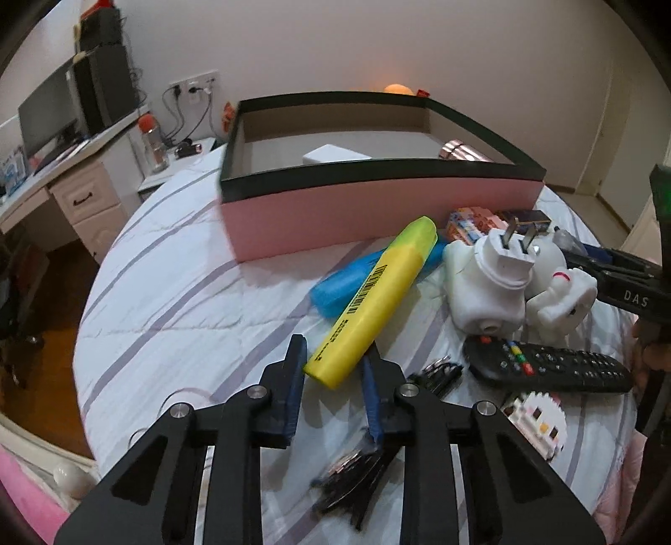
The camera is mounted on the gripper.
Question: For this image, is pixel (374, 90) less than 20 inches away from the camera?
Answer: No

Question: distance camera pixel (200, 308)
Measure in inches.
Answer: ~5.4 inches

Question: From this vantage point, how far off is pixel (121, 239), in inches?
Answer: ~7.1 inches

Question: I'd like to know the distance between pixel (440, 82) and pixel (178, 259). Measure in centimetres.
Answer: ~154.4 centimetres

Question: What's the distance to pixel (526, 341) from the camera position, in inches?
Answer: ~4.8 inches

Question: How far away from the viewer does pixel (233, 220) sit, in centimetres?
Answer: ~13.8 centimetres

